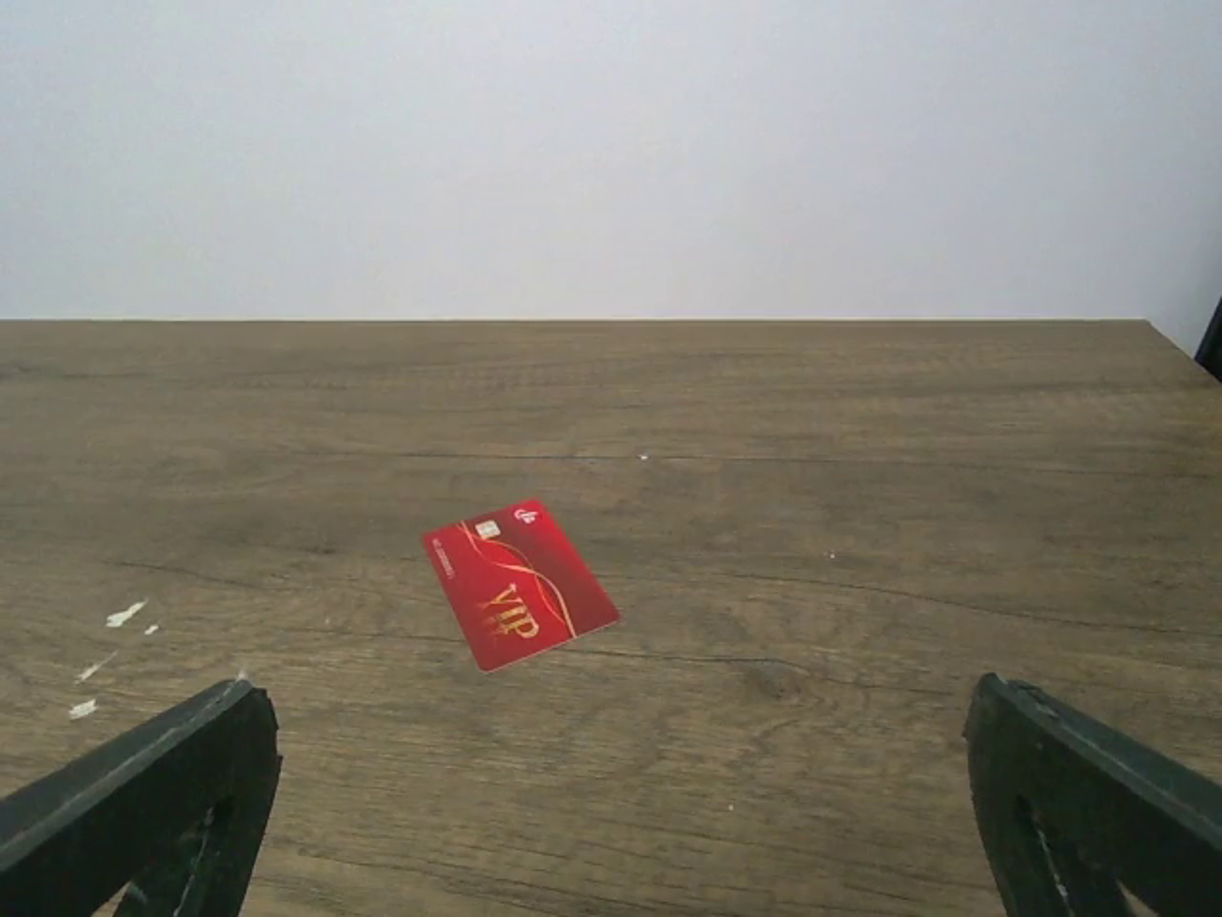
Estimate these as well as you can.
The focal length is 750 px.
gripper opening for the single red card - 5.4 centimetres
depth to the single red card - 29.1 centimetres
